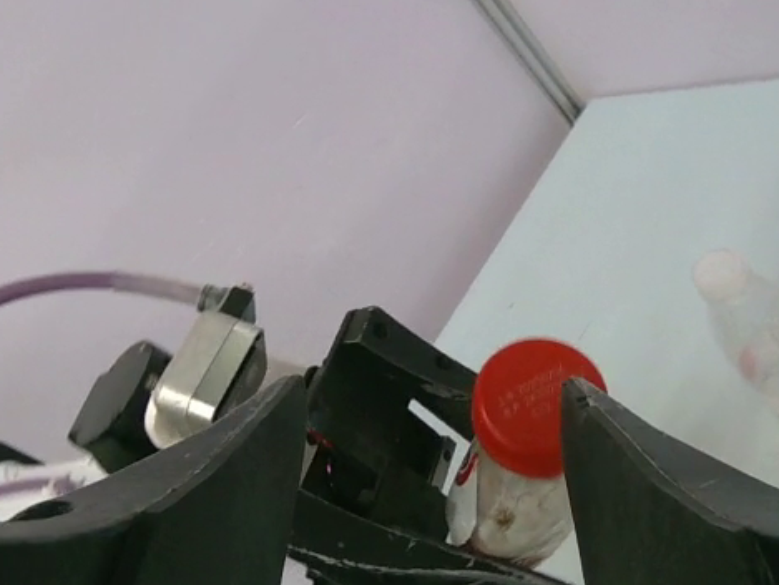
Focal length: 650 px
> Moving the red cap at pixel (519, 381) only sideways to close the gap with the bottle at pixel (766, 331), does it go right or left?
right
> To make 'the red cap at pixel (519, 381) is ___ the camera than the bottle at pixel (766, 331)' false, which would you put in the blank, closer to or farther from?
farther from
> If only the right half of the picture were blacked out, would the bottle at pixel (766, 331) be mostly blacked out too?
yes
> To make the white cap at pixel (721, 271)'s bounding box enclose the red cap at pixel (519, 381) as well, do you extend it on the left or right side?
left
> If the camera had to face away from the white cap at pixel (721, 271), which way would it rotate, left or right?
left
